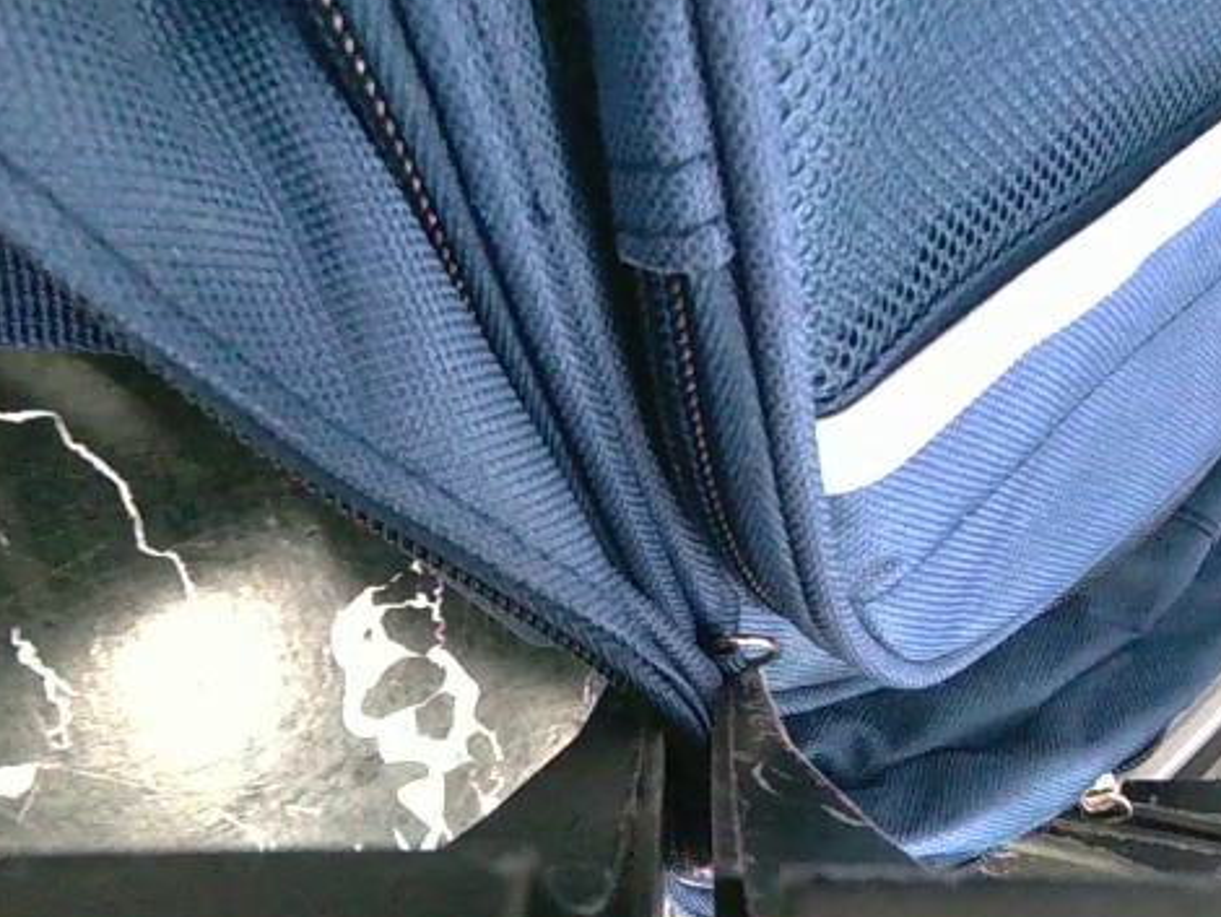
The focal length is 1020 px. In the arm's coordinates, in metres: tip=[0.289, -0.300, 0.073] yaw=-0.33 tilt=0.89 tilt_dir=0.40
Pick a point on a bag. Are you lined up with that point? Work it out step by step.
Bag: at (837, 294)
Spot straight below the gripper: (469, 574)
Offset right in the image ≈ -0.005 m, after correcting for the viewing angle (in raw pixels, the point is right of the landing spot)
Offset up in the image ≈ 0.057 m
Image right, in the arm's axes = (cos(yaw), sin(yaw)) = (cos(-0.33), sin(-0.33)) = (0.946, -0.324)
Image up, in the arm's axes = (-sin(yaw), cos(yaw)) = (0.324, 0.946)
Move = offset right × image right + offset up × image up = -0.005 × (0.946, -0.324) + 0.057 × (0.324, 0.946) = (0.014, 0.056) m
Goal = tip + move = (0.289, -0.300) + (0.014, 0.056) = (0.303, -0.244) m
Distance to move = √(0.014² + 0.056²) = 0.058 m
Lined up (within 0.02 m)? 0.058 ≥ 0.02, so no
